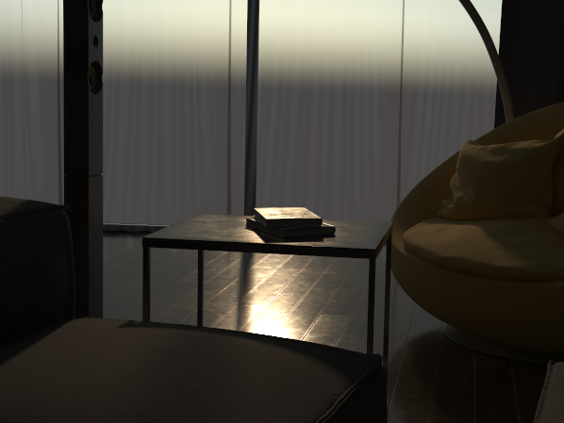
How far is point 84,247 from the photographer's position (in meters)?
2.43

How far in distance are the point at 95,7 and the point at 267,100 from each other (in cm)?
293

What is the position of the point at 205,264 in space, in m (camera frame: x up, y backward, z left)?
(-0.28, -4.60, 0.41)

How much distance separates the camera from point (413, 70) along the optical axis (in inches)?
205

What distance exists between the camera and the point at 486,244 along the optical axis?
2982 millimetres

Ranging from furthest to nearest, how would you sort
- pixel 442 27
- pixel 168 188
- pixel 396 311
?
1. pixel 168 188
2. pixel 442 27
3. pixel 396 311

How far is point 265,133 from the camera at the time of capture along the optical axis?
17.5ft

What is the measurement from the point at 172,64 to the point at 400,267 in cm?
267

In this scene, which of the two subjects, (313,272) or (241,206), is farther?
(241,206)

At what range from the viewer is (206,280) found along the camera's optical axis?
13.8 ft

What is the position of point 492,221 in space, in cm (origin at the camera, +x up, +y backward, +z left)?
(-4, -327, -84)

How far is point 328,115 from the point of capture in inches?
207

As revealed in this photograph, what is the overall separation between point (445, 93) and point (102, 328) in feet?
12.3

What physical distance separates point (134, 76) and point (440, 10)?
200cm

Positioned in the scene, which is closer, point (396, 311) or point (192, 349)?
point (192, 349)

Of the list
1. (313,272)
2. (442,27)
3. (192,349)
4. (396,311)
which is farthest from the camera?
(442,27)

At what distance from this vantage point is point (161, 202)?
5473mm

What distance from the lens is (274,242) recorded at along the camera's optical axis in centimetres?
212

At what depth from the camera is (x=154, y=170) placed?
549cm

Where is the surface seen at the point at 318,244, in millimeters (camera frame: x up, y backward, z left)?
(-83, -2100, -92)

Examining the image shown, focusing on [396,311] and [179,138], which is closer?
[396,311]

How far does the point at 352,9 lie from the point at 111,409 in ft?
13.7

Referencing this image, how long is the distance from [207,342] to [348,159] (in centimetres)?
370
